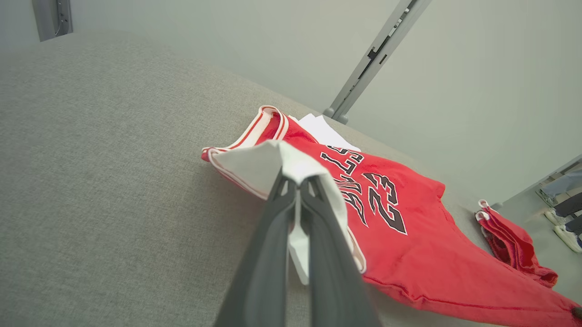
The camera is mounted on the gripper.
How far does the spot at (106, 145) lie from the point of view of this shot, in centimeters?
22.7 cm
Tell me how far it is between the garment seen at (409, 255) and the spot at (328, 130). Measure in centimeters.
25.7 cm
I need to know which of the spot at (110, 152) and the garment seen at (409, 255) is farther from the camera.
the garment seen at (409, 255)
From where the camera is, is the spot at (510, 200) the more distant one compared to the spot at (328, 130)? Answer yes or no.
yes
